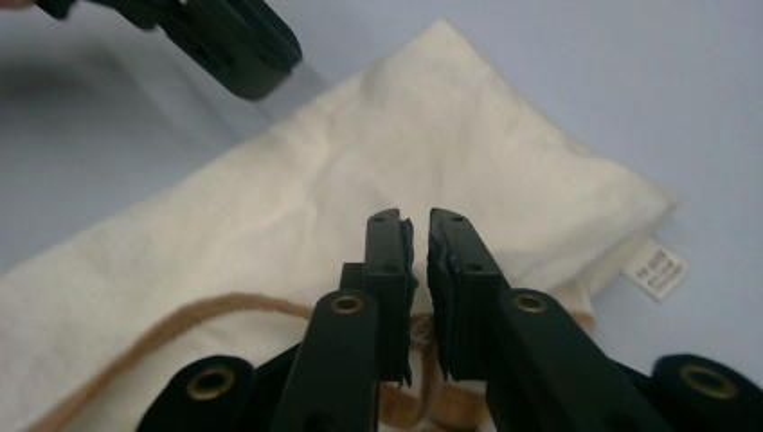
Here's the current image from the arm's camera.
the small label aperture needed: 0.8 inches.
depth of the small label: 5.6 inches.
